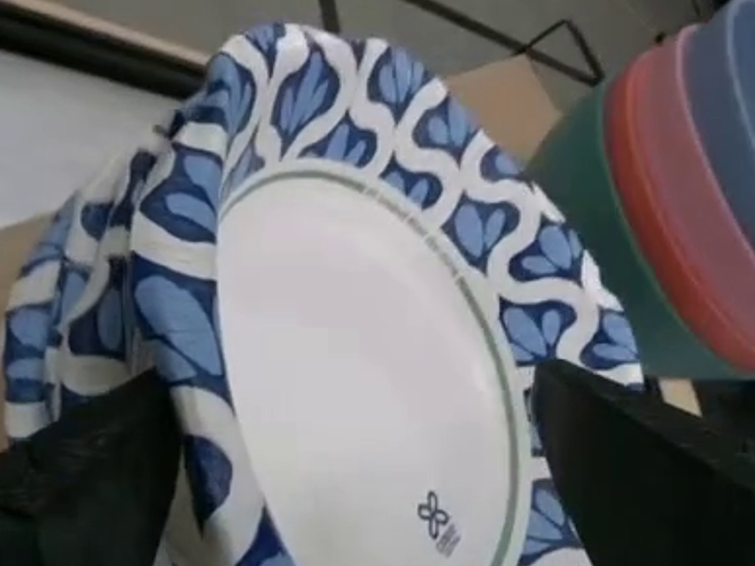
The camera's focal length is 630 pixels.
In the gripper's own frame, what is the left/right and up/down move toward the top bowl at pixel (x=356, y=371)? right: 0.2 inches; down: 1.1 inches
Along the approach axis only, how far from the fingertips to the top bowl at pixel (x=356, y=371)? 2.3 inches
